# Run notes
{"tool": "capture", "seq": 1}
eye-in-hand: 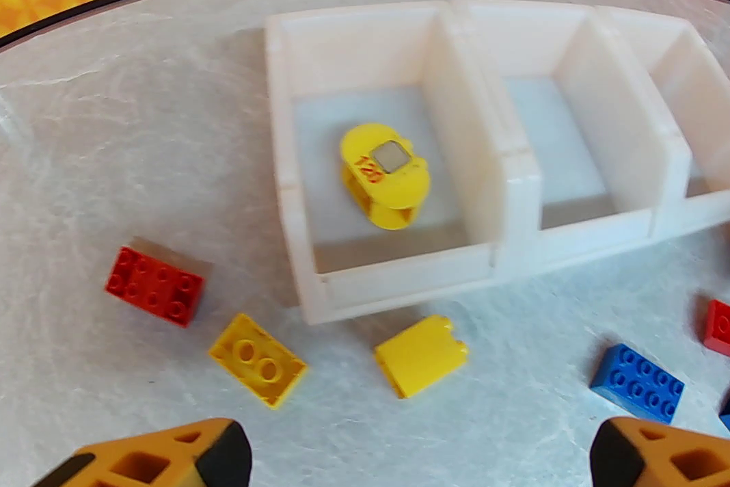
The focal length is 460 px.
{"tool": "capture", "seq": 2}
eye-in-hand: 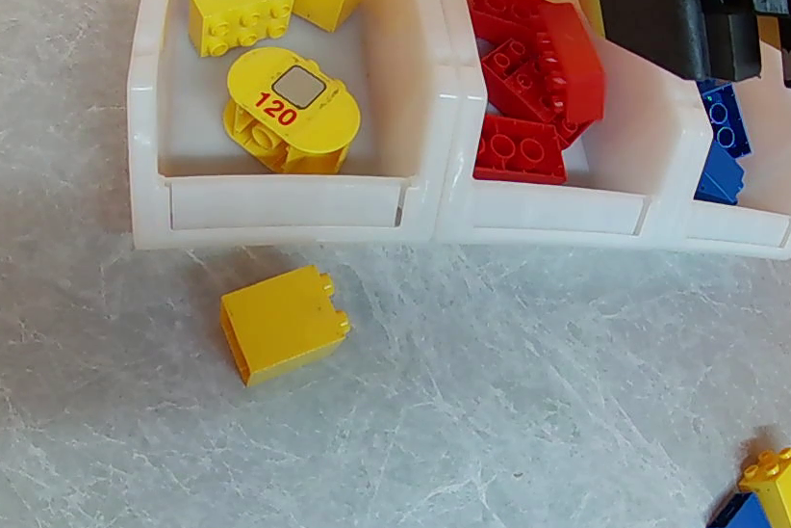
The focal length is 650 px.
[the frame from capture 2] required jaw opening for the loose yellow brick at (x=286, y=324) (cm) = 4
